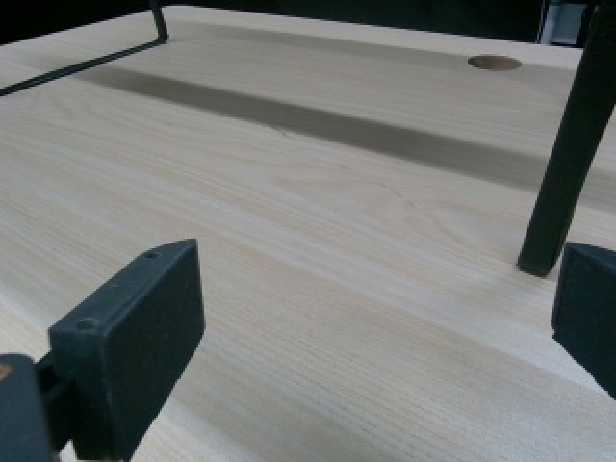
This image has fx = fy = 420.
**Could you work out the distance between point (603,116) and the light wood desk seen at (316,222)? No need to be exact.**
The distance is about 85 mm.

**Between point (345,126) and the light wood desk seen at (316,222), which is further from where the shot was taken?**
My answer is point (345,126).

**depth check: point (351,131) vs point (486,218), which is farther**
Looks like point (351,131).

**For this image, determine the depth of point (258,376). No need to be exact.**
It's 96 mm away.

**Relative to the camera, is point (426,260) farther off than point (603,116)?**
Yes

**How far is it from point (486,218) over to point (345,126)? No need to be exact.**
Roughly 89 mm in a straight line.

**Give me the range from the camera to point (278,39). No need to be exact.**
Somewhere near 336 mm.

